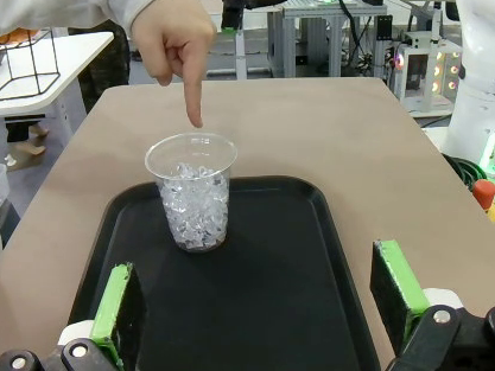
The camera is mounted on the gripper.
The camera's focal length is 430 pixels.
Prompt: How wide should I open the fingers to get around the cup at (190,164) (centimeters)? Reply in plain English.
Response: A gripper closing on the cup at (190,164) needs an opening of about 7.1 centimetres.

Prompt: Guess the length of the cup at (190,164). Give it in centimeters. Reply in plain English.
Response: The estimated length of the cup at (190,164) is 12.1 centimetres.

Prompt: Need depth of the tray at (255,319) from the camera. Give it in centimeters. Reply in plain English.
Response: From the lens, the tray at (255,319) is about 36.9 centimetres away.

